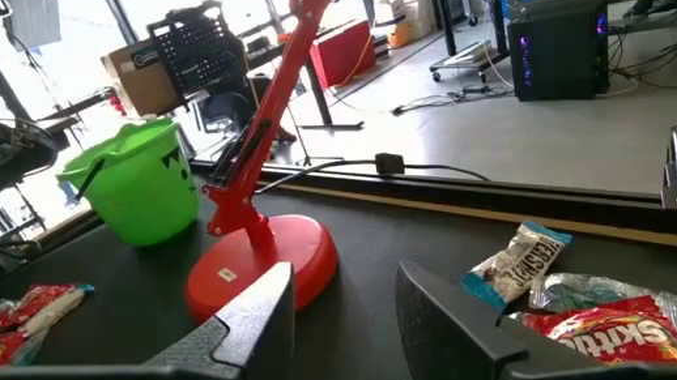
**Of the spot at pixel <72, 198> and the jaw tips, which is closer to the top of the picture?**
The spot at pixel <72, 198> is nearer the top of the picture than the jaw tips.

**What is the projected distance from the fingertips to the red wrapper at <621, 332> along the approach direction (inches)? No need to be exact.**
About 4 inches.

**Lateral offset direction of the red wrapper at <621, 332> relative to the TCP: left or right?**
My answer: right.

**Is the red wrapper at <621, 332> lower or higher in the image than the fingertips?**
In the image, the red wrapper at <621, 332> appears lower than the fingertips.

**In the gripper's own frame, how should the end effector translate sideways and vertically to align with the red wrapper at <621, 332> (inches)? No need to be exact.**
It's 6 inches to the right and 3 inches down in the gripper's frame.

